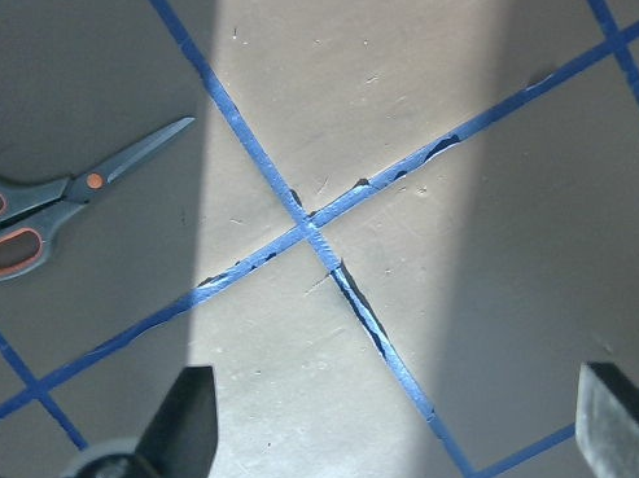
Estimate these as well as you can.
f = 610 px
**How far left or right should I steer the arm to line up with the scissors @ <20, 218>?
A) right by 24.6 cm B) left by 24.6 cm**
B)

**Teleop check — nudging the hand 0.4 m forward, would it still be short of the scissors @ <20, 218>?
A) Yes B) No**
B)

